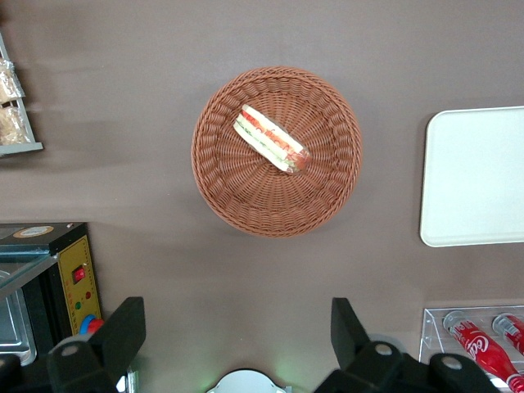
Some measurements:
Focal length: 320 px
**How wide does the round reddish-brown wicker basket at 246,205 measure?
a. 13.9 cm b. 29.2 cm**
b

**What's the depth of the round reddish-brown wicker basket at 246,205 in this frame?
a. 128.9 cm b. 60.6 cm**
b

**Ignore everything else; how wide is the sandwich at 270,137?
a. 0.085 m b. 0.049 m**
b

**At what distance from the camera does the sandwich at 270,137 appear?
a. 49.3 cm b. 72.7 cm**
a

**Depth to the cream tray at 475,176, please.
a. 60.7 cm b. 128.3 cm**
a

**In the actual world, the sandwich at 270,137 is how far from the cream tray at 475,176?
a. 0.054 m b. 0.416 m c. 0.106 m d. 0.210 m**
b

